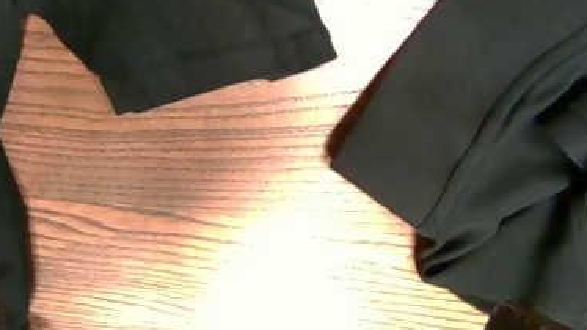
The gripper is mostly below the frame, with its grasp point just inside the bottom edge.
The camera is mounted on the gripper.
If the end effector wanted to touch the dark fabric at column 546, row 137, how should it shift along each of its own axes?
right by 5.9 inches, down by 1.5 inches, forward by 6.2 inches
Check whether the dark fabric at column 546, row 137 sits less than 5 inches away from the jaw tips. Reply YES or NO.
NO
